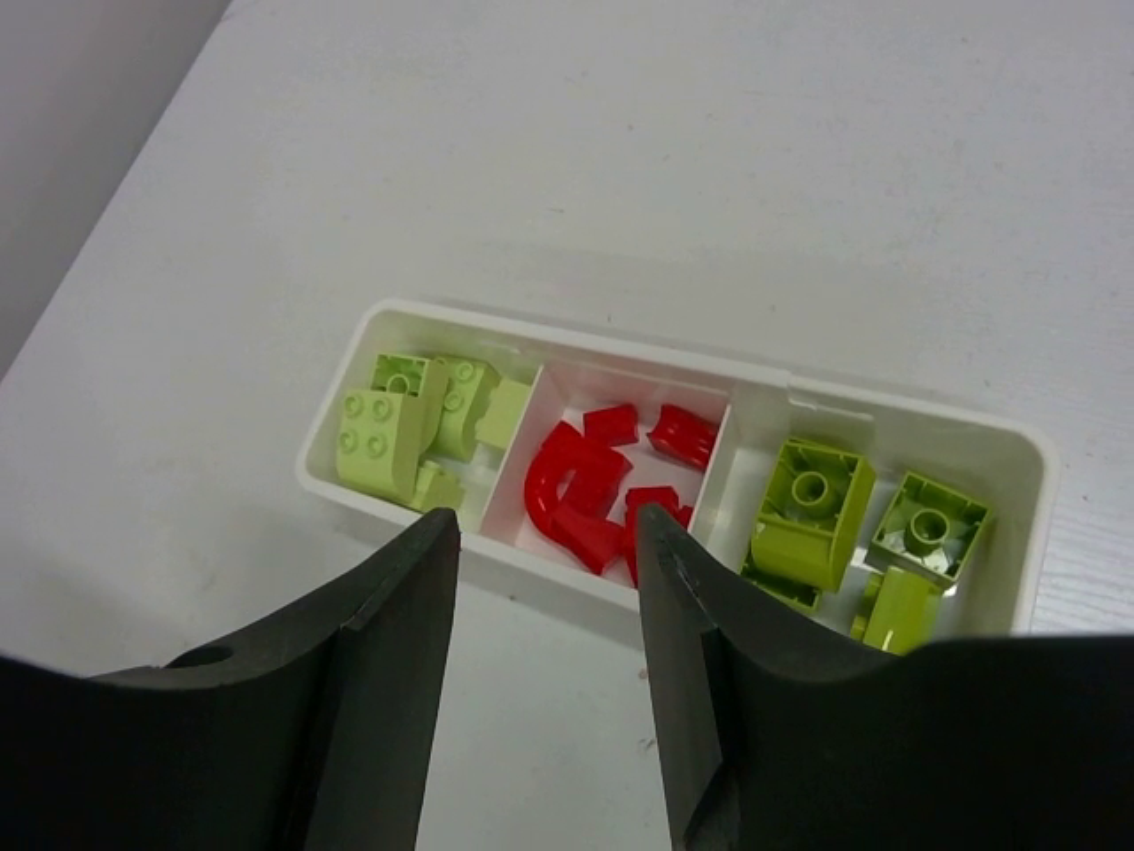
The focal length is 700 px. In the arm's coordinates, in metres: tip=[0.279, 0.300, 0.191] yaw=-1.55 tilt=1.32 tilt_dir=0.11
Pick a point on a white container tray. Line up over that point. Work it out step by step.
White container tray: pixel (986, 456)
Going straight down, the gripper lands at: (693, 634)
Error right in the picture ≈ 0.114 m
Error up in the picture ≈ 0.046 m
Picture right, in the arm's axes = (cos(yaw), sin(yaw)) = (cos(-1.55), sin(-1.55)) = (0.021, -1.000)
Picture up, in the arm's axes = (-sin(yaw), cos(yaw)) = (1.000, 0.021)
Move = error right × picture right + error up × picture up = 0.114 × (0.021, -1.000) + 0.046 × (1.000, 0.021) = (0.048, -0.113) m
Goal = tip + move = (0.279, 0.300) + (0.048, -0.113) = (0.327, 0.187) m
Length of the move = √(0.048² + (-0.113)²) = 0.123 m
Lined up already (within 0.02 m)? 0.123 ≥ 0.02, so no
